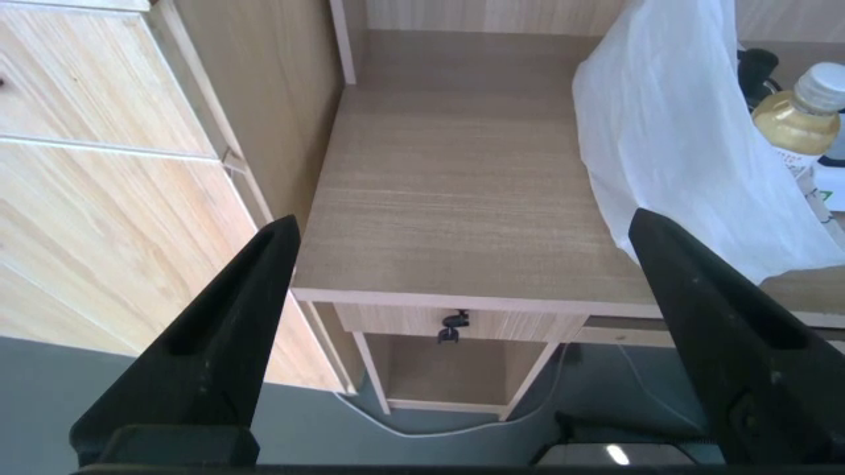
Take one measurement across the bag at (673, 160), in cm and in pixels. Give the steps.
Real size ~ 15.7 cm
Edges: (594, 196), (753, 125)
Apparent size = sqrt((753 - 594)**2 + (196 - 125)**2) = 174 px
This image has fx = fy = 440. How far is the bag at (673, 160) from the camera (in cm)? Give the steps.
Distance = focal length * real size / apparent size = 440 * 15.7 / 174 = 39.7 cm
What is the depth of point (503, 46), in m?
0.650
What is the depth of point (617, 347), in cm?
109.9
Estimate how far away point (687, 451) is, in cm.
96.7
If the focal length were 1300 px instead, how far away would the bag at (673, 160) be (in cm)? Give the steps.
Distance = focal length * real size / apparent size = 1300 * 15.7 / 174 = 117.3 cm
